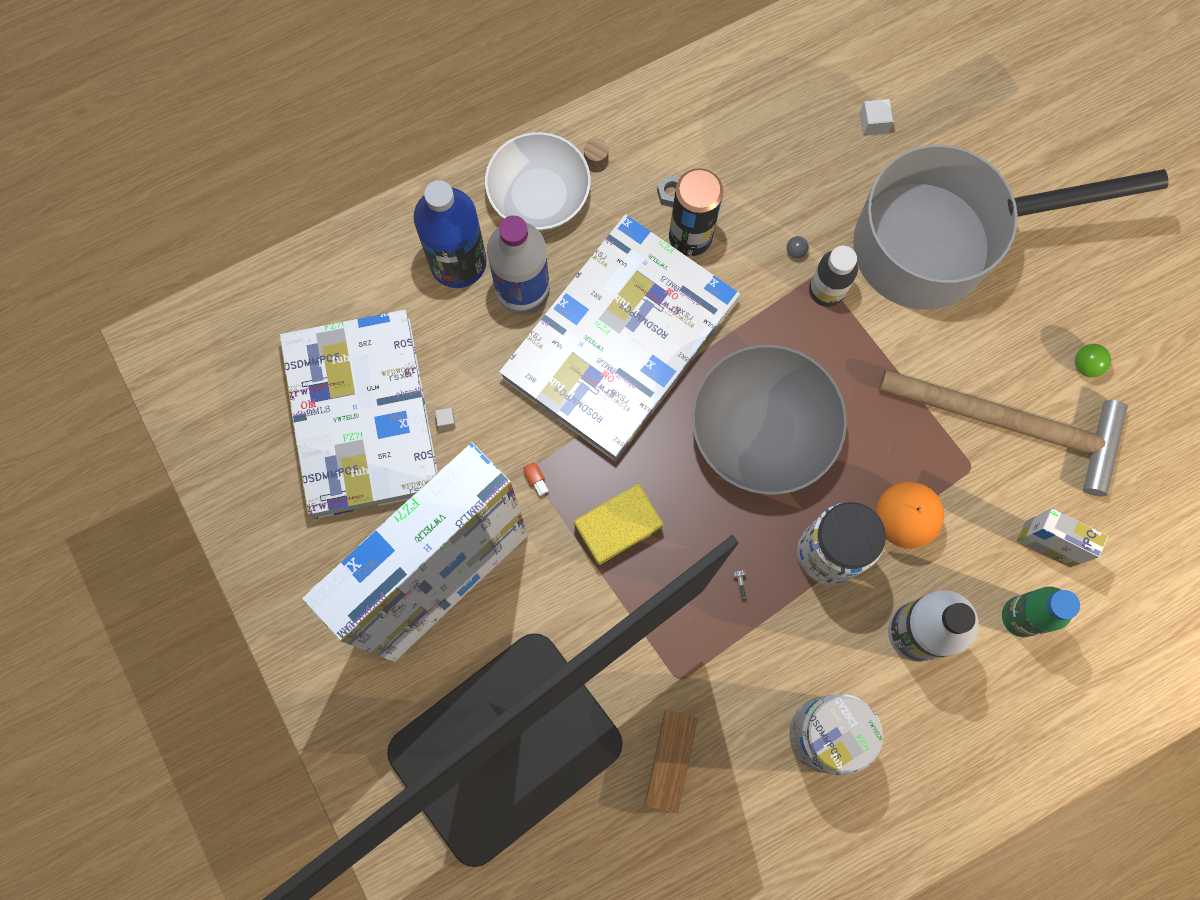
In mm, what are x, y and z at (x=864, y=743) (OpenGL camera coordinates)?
(268, -297, -1227)

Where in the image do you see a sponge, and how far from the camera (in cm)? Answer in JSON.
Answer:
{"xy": [618, 524], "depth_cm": 135.9}

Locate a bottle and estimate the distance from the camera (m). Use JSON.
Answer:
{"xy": [1040, 611], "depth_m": 1.267}

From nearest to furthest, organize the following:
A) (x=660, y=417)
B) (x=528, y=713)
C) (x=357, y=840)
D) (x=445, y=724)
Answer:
(x=357, y=840)
(x=528, y=713)
(x=445, y=724)
(x=660, y=417)

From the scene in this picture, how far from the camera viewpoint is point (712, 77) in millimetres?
1523

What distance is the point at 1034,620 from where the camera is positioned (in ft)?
4.194

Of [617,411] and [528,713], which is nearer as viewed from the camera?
[528,713]

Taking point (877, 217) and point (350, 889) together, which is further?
point (350, 889)

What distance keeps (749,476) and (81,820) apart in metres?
1.424

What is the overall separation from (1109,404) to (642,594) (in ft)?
1.918

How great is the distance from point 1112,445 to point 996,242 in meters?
0.272

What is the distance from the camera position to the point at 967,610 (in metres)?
1.206

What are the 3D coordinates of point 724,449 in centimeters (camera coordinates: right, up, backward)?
(14.4, 0.1, -140.2)

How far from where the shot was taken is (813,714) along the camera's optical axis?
1235 millimetres

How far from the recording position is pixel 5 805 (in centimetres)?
210.5

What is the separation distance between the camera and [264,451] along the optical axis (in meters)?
1.409

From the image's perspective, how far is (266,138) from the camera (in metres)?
2.401

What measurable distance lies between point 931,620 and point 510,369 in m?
0.543

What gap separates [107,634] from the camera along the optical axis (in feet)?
7.133
